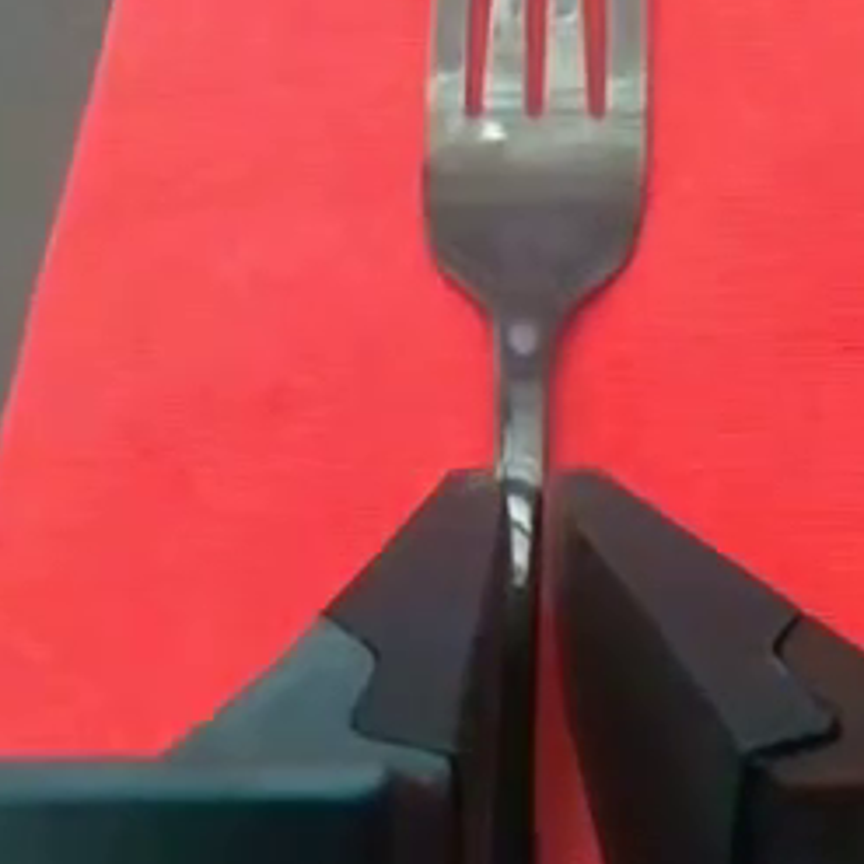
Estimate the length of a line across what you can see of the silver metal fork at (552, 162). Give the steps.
Physical span ≈ 2.3 cm
Opposite edges: (425, 162), (641, 162)
Span in pixels = 641 - 425 = 216 px
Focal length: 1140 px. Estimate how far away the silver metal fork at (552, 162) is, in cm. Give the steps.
Distance = focal length * physical span / span in pixels = 1140 * 2.3 / 216 = 12.1 cm
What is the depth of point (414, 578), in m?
0.079
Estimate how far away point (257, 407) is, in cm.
12.0
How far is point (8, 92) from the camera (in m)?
0.143
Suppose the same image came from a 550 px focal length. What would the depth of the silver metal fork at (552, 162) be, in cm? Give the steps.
Distance = focal length * physical span / span in pixels = 550 * 2.3 / 216 = 5.9 cm
